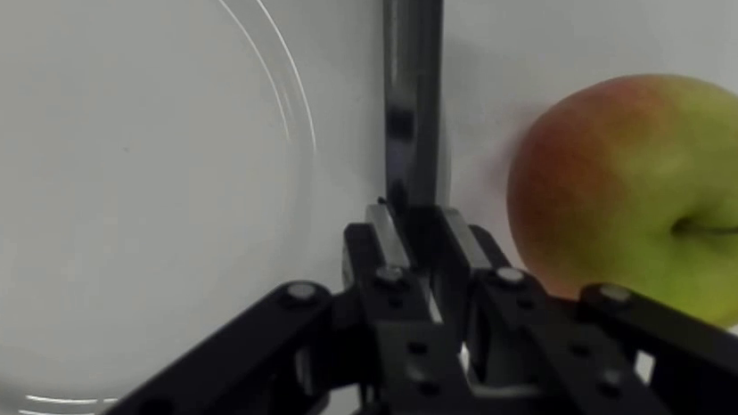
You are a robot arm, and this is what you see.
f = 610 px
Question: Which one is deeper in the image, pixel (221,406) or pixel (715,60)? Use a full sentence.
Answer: Comparing how far pixel (715,60) and pixel (221,406) are from the camera, the farther is pixel (715,60).

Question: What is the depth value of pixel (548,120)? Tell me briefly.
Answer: By my estimate, pixel (548,120) is 0.177 metres from the camera.

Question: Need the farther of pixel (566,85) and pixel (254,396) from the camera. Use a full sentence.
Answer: Between pixel (566,85) and pixel (254,396), the more distant from the lens is pixel (566,85).

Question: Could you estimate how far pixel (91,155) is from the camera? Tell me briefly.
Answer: Pixel (91,155) appears at a camera distance of 0.195 metres.

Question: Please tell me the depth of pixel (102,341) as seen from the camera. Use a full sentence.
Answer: The distance from the camera to pixel (102,341) comes out to 0.212 metres.

